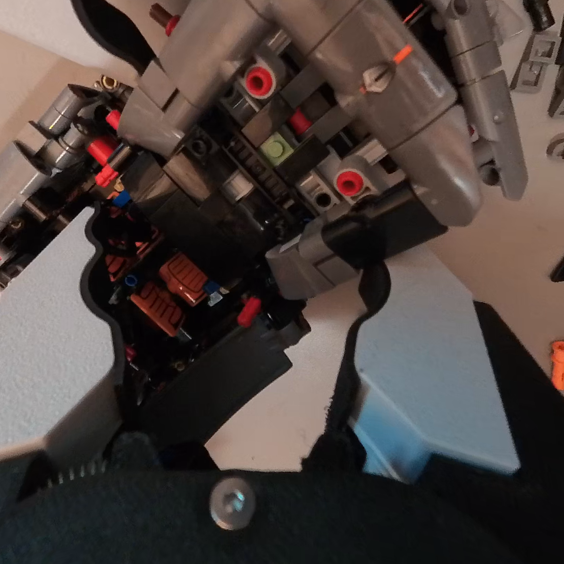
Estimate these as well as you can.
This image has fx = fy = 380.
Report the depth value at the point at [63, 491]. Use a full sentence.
The point at [63, 491] lies at roughly 5.1 cm from the camera.
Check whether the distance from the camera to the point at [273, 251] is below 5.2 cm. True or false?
False
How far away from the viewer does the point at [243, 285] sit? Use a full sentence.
The point at [243, 285] is at a depth of 14.0 cm.
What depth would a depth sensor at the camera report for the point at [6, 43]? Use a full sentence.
Measured from the camera, the point at [6, 43] is 12.4 cm away.
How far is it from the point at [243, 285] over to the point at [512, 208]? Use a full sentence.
The point at [243, 285] and the point at [512, 208] sit about 10.8 cm from each other.
